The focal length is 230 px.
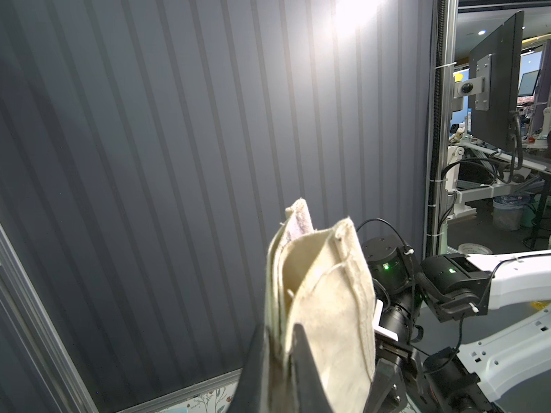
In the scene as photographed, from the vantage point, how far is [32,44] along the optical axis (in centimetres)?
39.0

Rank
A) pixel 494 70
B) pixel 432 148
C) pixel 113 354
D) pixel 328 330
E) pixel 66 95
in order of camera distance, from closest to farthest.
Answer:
pixel 328 330 → pixel 66 95 → pixel 494 70 → pixel 113 354 → pixel 432 148

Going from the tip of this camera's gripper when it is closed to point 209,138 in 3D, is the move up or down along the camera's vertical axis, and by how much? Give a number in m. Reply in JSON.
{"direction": "up", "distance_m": 0.186}

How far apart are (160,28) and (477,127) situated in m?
0.798

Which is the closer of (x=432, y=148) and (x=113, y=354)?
(x=113, y=354)

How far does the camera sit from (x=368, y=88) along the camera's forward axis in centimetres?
55.9

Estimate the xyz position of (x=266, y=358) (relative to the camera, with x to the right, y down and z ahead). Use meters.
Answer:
(-0.003, 0.047, 0.078)

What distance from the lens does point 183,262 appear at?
0.548m

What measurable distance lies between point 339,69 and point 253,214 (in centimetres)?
37.4

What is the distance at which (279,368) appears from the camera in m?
0.082

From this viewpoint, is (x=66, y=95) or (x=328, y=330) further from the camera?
(x=66, y=95)

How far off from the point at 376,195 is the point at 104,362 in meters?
0.790

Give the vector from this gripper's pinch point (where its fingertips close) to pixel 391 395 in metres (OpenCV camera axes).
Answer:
(0.127, 0.147, 0.161)

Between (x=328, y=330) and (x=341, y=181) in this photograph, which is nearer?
(x=328, y=330)

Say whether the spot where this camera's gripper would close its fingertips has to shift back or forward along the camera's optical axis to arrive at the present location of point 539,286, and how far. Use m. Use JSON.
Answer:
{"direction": "forward", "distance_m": 0.211}

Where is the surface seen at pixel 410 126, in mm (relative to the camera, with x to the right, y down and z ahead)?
(361, -201, 615)

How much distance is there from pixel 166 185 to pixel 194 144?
10.2 centimetres

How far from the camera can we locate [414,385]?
273mm

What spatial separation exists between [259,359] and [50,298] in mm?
646

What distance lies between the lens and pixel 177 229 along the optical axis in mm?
526

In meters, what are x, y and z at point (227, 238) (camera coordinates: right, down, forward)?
(-0.115, 0.073, 0.561)

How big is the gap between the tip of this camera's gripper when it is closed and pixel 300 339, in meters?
0.015

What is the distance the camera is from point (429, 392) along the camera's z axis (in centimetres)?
48.4

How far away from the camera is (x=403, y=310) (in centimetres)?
30.9

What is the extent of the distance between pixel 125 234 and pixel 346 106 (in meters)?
0.571

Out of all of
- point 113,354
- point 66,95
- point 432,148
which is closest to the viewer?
point 66,95

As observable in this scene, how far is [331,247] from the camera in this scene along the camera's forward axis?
104 mm
